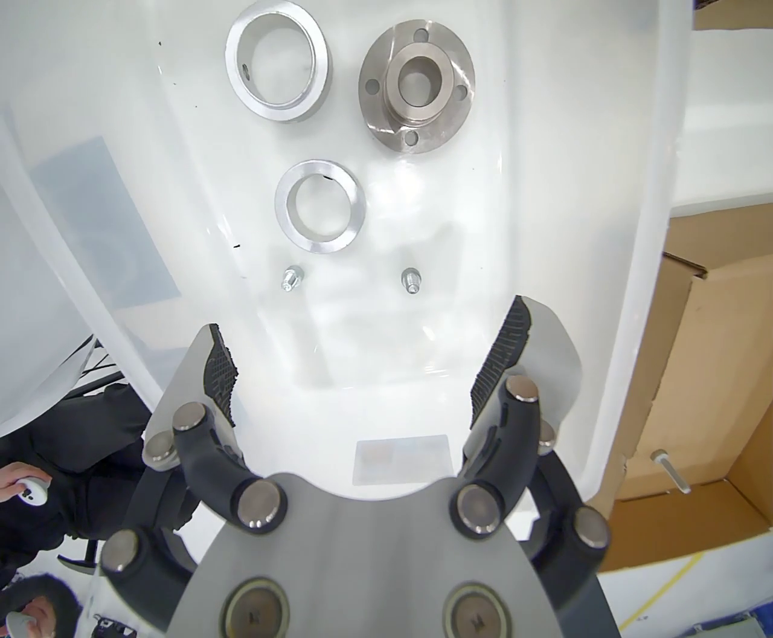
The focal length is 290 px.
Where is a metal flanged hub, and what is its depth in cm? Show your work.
Position in the image: (420, 120)
Endpoints: (359, 86), (474, 86)
Span in the image = 474 − 359 = 115 px
Real span ≈ 5.5 cm
Depth = focal length × real span ÷ span in the image = 290 × 5.5 ÷ 115 = 13.9 cm
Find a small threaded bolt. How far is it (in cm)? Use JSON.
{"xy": [412, 280], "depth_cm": 18.1}
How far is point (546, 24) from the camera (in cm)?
12.4
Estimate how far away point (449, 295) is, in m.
0.195
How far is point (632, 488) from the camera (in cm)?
29.0
